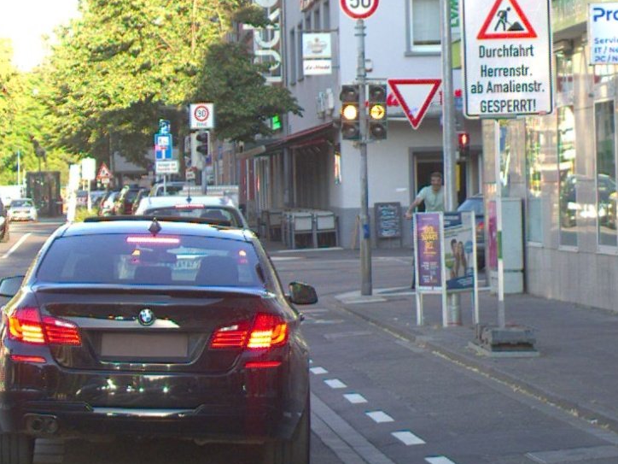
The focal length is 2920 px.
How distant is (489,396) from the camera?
76.3 feet

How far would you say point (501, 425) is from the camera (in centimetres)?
2049

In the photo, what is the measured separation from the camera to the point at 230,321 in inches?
623

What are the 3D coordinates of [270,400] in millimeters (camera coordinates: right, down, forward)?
(-210, 906, 15872)

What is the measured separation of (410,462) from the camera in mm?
18276

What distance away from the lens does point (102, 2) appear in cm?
7528

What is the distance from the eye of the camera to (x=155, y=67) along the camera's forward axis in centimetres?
7604

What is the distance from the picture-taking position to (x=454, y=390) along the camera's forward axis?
2438 cm

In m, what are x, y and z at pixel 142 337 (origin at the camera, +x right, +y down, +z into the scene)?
(-0.90, 0.56, 15.76)

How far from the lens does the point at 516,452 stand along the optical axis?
60.4ft

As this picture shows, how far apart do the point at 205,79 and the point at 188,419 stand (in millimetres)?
60242

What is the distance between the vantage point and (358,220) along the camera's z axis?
7321 centimetres

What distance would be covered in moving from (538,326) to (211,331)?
17245 millimetres

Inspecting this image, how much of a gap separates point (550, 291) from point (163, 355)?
25045mm

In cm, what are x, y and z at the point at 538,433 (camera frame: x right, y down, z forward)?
(154, 135, 1973)
